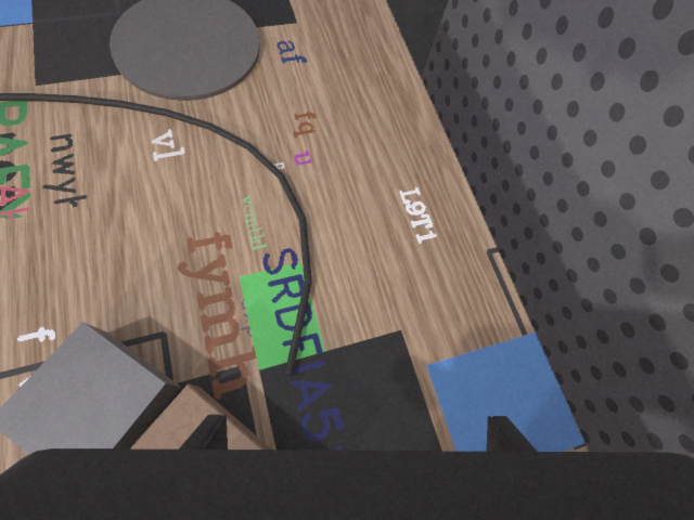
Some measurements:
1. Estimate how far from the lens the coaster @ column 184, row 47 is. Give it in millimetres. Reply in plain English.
I'd estimate 275 millimetres.
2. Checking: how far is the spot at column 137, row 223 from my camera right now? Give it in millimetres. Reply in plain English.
Around 230 millimetres.
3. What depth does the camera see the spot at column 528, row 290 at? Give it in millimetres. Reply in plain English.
504 millimetres, roughly.
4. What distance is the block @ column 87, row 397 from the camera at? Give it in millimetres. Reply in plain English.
About 173 millimetres from the camera.
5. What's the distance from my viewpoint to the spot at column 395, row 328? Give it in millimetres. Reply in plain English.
224 millimetres.
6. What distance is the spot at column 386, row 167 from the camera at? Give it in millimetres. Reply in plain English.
Roughly 262 millimetres.
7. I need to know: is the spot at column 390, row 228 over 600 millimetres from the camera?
No
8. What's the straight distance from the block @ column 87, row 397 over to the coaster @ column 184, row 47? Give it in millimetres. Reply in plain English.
Roughly 230 millimetres in a straight line.
